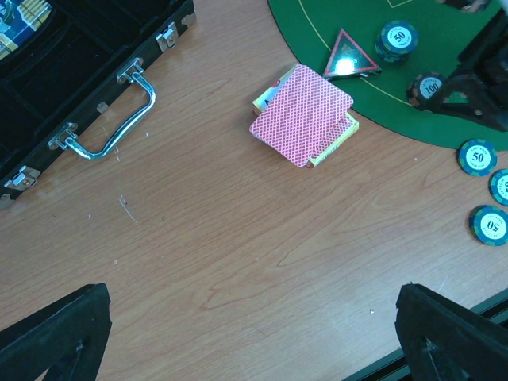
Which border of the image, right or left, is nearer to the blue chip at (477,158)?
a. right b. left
a

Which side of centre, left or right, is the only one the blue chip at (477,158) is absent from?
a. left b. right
a

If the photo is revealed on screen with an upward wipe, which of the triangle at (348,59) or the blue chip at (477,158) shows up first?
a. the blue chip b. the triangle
a

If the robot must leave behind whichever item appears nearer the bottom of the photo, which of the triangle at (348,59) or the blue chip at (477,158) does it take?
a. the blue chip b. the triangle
b

